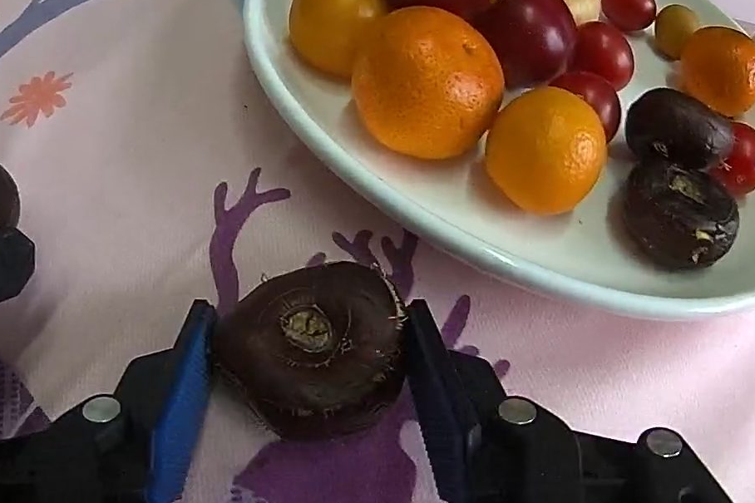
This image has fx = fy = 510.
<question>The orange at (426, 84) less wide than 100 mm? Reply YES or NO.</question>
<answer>YES</answer>
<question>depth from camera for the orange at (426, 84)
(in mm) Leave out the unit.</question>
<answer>137</answer>
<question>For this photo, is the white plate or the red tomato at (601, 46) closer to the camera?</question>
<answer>white plate</answer>
